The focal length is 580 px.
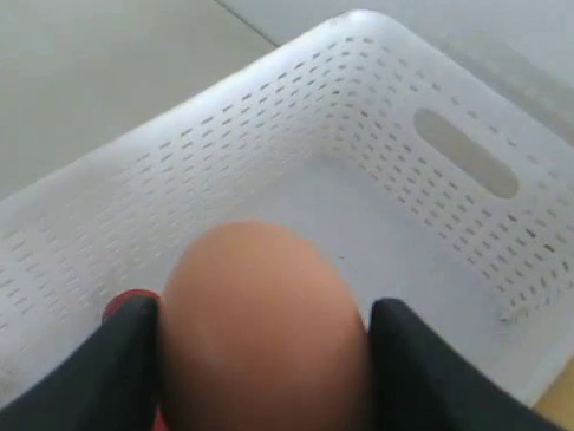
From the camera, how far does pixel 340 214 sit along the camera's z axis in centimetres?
29.1

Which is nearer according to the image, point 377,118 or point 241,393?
point 241,393

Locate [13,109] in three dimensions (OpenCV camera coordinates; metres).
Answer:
(-0.148, -0.058, 0.308)

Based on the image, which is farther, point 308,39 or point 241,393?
point 308,39

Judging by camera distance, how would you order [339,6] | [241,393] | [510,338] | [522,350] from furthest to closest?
1. [339,6]
2. [510,338]
3. [522,350]
4. [241,393]

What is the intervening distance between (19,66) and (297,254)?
0.282 meters

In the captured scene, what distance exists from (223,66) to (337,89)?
0.315 ft

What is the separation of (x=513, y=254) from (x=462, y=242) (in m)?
0.025

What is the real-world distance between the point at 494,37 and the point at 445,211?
8.0 cm

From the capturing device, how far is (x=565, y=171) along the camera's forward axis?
0.221m

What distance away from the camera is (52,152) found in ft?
0.971

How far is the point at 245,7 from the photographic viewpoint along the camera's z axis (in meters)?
0.355

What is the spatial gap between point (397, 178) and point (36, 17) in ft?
0.786

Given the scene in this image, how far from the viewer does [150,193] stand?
0.736ft

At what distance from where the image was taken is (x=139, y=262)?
0.843ft

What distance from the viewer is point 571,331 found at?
18.7 centimetres

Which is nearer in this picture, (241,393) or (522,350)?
(241,393)

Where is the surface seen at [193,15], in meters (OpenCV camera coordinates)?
(-0.059, -0.126, 0.360)

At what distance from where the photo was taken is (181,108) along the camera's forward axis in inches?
8.15

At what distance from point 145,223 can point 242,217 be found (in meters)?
0.057

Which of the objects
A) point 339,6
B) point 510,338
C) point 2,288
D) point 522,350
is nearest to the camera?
point 2,288

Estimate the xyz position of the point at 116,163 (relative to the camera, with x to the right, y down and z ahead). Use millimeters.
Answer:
(-59, -18, 198)

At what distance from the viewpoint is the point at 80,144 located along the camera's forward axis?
0.300 metres
